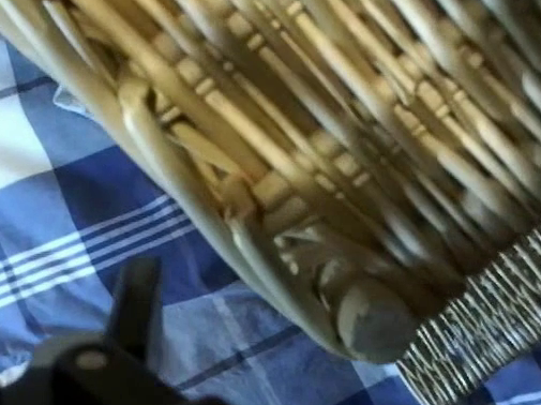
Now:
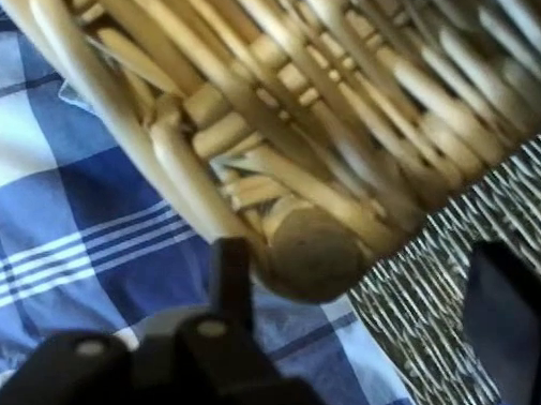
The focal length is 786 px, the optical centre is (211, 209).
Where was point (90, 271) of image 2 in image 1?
[90, 269]
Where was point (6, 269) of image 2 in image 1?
[7, 270]
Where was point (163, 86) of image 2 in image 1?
[227, 168]
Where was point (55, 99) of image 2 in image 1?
[48, 103]
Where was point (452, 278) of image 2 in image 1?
hidden
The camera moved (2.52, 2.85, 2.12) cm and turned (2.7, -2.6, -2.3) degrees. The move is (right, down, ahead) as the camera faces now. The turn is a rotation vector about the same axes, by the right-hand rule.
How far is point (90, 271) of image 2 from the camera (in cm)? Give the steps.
In image 1: (90, 269)
Lens distortion: small
Without the rotation = (90, 269) rotated by (-2.7, 2.6, 2.3) degrees = (123, 302)
Disparity in x = 123 - 90 = 33 px
Pixels from centre = 123 - 211 = -88 px
Depth = (focal length * move right - pixels from centre * move ahead) / disparity = (786 * 2.52 - (-88) * 2.12) / 33 = (1980.72 - (-186.56)) / 33 = 2167.28 / 33 = 65.7 cm
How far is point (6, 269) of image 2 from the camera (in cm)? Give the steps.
In image 1: (7, 270)
Lens distortion: small
Without the rotation = (7, 270) rotated by (-2.7, 2.6, 2.3) degrees = (41, 299)
Disparity in x = 41 - 6 = 35 px
Pixels from centre = 41 - 211 = -170 px
Depth = (focal length * move right - pixels from centre * move ahead) / disparity = (786 * 2.52 - (-170) * 2.12) / 35 = (1980.72 - (-360.4)) / 35 = 2341.12 / 35 = 66.9 cm
